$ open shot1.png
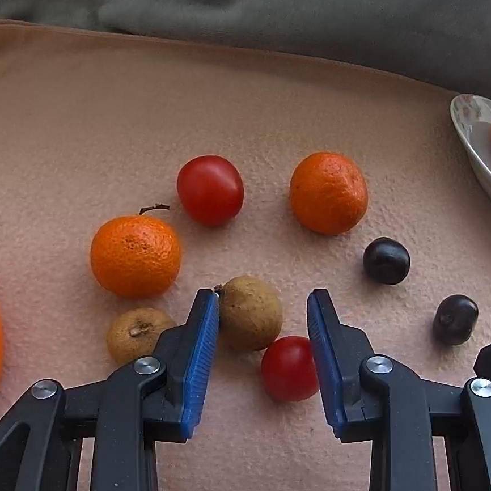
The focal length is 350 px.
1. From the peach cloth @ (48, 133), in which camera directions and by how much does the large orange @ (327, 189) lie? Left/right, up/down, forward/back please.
159 millimetres to the right, 37 millimetres down and 21 millimetres back
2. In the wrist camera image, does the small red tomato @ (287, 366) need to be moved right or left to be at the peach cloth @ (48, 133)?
Left
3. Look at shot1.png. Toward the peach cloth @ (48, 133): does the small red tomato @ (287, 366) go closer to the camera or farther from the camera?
Farther
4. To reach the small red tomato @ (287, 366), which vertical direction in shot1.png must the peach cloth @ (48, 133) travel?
Down
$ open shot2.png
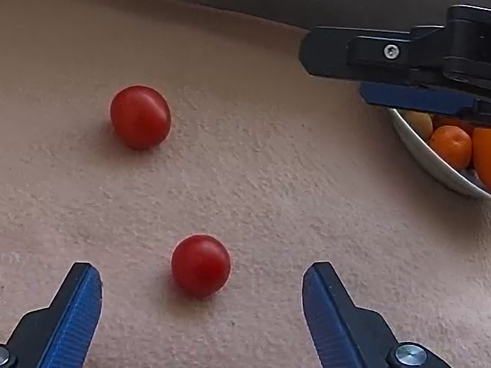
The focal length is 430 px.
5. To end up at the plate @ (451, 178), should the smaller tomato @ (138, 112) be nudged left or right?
Right
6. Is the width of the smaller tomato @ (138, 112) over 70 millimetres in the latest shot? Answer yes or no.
No
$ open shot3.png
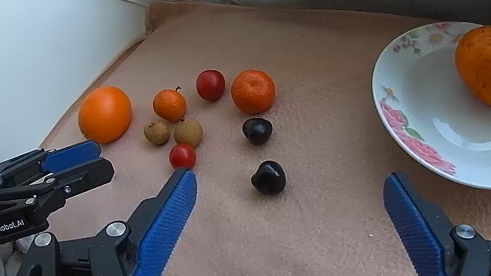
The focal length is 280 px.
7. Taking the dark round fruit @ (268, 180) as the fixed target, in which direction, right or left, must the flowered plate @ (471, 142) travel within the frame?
Left
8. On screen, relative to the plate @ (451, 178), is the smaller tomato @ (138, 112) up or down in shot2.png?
Up
